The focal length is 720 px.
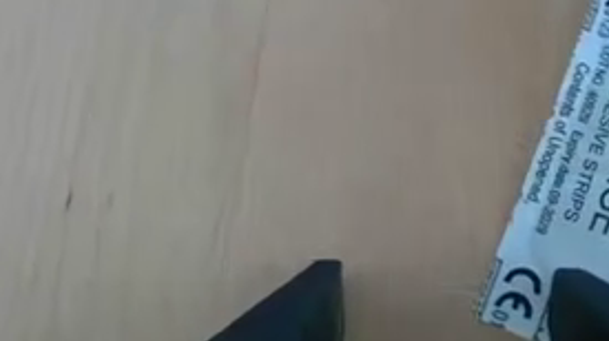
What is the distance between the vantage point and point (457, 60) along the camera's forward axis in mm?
96

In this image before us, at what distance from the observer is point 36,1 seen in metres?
0.101

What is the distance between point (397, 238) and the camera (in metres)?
0.093

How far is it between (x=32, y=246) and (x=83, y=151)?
0.52 inches

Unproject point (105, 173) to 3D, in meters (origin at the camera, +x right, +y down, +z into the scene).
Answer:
(-0.025, 0.000, 0.094)

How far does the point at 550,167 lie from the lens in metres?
0.092

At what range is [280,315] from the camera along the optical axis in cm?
8.4

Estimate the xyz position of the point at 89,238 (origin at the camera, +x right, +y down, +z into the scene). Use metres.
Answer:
(-0.026, 0.008, 0.092)

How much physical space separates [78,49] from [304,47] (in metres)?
0.030

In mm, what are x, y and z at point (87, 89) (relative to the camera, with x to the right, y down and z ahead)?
(-28, -11, 97)

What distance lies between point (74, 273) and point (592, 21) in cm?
7.5

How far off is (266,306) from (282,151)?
0.067ft

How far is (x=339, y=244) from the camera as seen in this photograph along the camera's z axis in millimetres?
94

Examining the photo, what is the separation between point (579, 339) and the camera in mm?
88

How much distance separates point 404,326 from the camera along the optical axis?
91 millimetres

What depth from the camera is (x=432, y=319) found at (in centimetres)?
9.1
